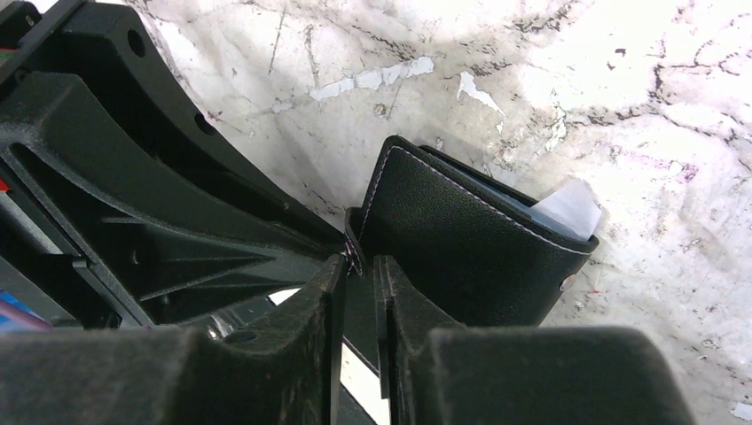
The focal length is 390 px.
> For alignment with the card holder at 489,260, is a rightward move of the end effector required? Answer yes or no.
Yes.
